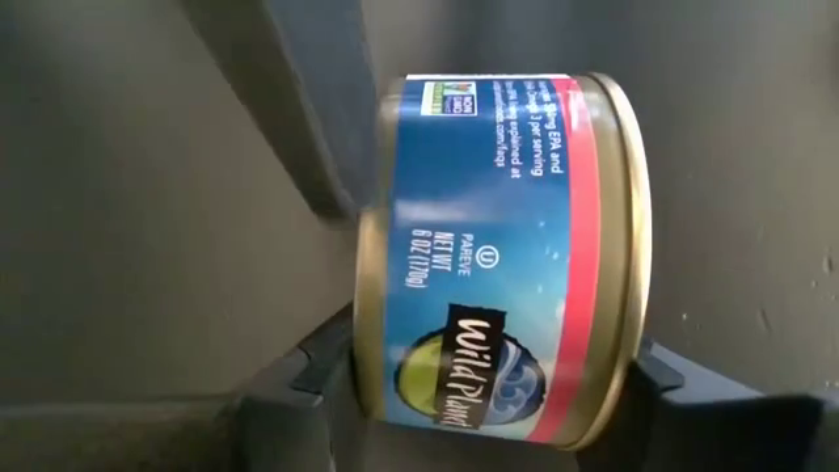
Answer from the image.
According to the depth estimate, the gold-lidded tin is 63 mm from the camera.
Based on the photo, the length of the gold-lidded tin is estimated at 65 mm.
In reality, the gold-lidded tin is 44 mm wide.
